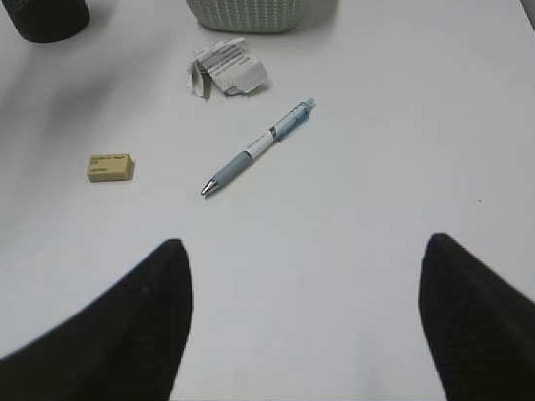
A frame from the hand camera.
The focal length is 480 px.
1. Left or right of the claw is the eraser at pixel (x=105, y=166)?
Pretty sure it's left.
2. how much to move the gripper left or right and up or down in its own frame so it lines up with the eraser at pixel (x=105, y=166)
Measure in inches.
To center the eraser at pixel (x=105, y=166) on the tool axis, the gripper moves 6.5 inches left and 3.5 inches down.
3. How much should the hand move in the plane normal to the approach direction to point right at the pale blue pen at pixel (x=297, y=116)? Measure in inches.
The gripper should go 0.2 inches left and 2.5 inches down.
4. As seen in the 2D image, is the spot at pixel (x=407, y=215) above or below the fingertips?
The spot at pixel (x=407, y=215) appears above the fingertips in the 2D image.
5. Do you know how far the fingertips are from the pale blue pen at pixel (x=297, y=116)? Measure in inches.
Around 13.3 inches, I'd say.
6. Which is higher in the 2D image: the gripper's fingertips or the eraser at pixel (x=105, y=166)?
The eraser at pixel (x=105, y=166) is higher in the 2D image.
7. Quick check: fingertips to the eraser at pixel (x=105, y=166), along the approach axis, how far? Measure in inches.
Around 10.8 inches to go.
